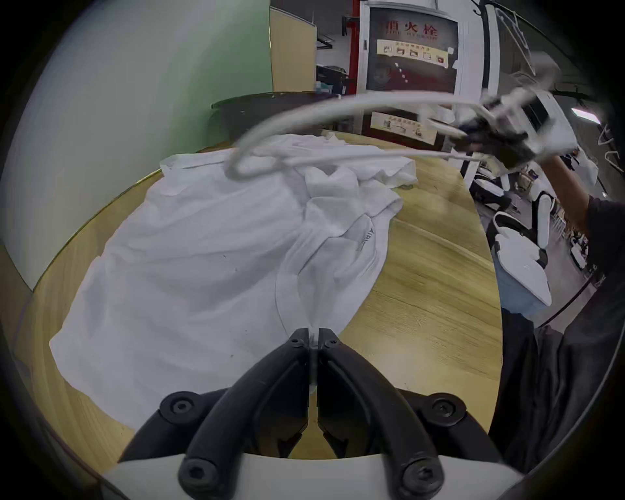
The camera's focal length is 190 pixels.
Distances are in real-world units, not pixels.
Work out how far the spot at pixel (278, 359) is from the spot at pixel (231, 241). Tell me briefly. approx 0.138 m
Work out how far the spot at pixel (180, 333) is from the spot at pixel (471, 225). Tell me briefly. approx 0.387 m
Work out how far the spot at pixel (467, 290) is from the spot at pixel (434, 289). Tell me briefly. approx 0.045 m
Checking: how far is the spot at pixel (278, 359) from my camera right now? Tell me briefly. The spot at pixel (278, 359) sits about 0.069 m away.
What distance separates the spot at pixel (434, 289) from the camera? Tell me briefly. It's roughly 0.148 m from the lens.
Need depth of the spot at pixel (180, 333) from the camera. Tell me briefly. The camera is 0.110 m from the spot at pixel (180, 333).
